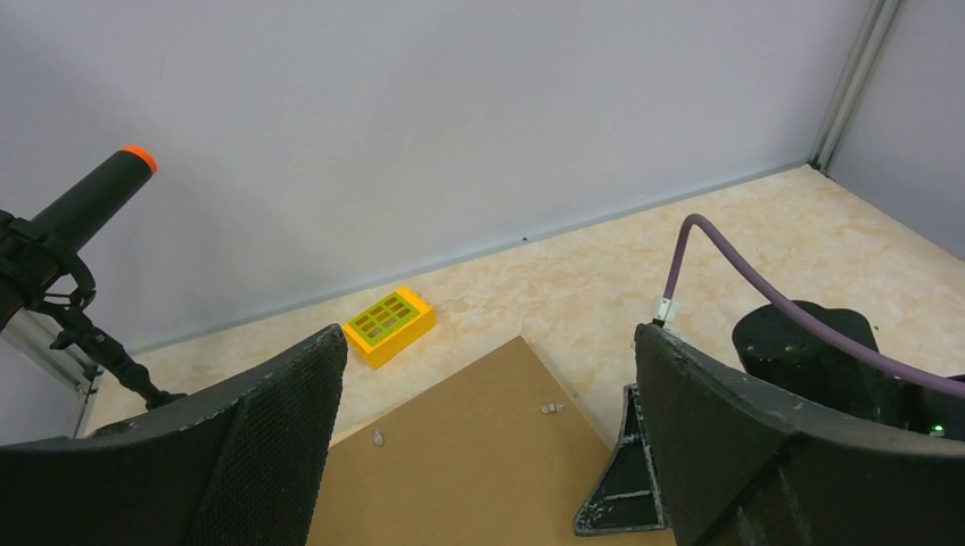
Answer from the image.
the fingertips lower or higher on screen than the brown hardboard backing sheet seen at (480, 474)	Higher.
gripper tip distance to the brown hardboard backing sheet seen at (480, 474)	38 cm.
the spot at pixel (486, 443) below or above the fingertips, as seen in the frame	Below.
